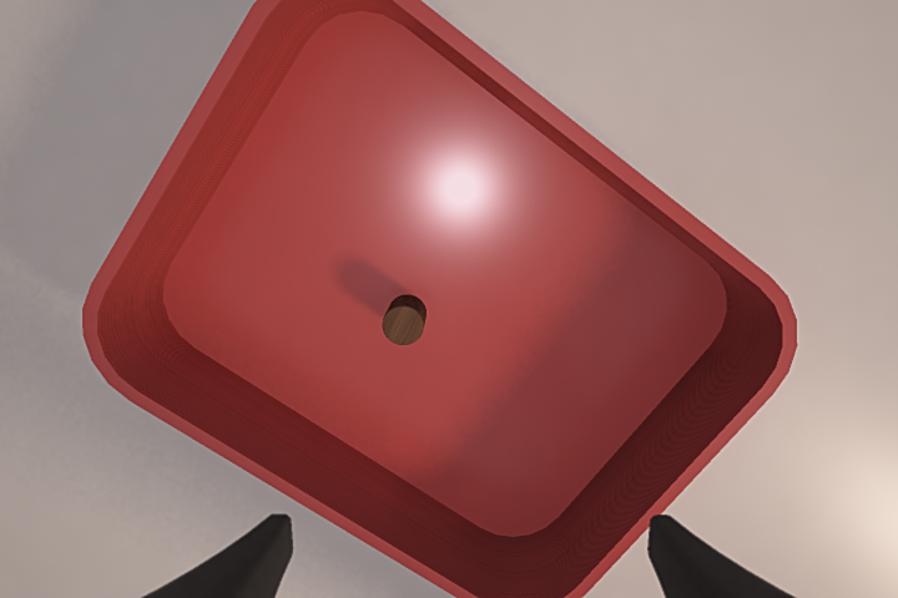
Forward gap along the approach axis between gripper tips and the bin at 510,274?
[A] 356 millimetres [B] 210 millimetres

[B] 210 millimetres

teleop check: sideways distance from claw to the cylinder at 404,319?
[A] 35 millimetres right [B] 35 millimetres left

[B] 35 millimetres left

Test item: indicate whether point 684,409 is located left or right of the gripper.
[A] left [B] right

[B] right

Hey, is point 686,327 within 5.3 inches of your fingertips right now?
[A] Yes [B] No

[B] No

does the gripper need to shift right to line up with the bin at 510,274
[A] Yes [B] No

[A] Yes

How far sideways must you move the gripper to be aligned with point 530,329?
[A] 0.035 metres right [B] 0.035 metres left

[A] 0.035 metres right

